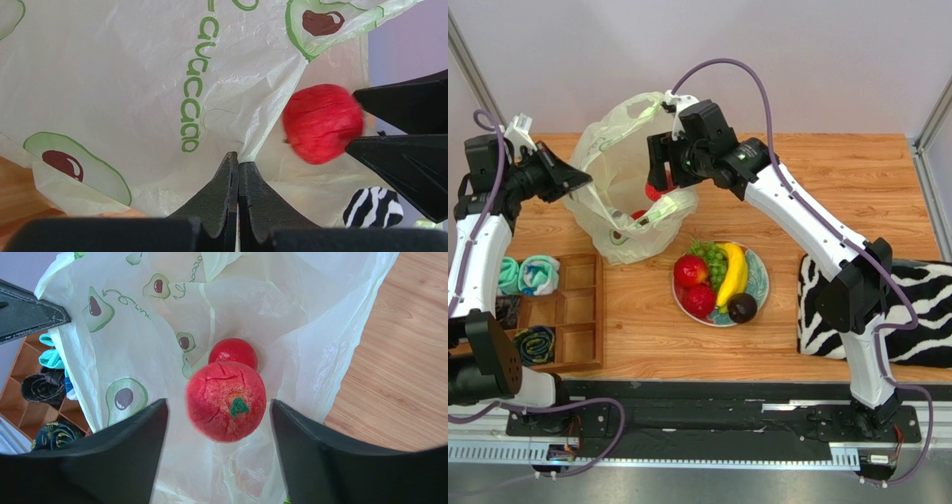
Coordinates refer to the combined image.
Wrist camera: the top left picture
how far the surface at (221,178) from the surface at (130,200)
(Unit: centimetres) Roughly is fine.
about 7 cm
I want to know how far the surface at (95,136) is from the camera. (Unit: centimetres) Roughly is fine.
about 16 cm
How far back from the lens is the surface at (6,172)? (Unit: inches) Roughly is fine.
about 12 in
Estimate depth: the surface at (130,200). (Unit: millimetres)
about 165 mm
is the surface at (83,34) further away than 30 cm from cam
no
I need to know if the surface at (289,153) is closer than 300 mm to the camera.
yes
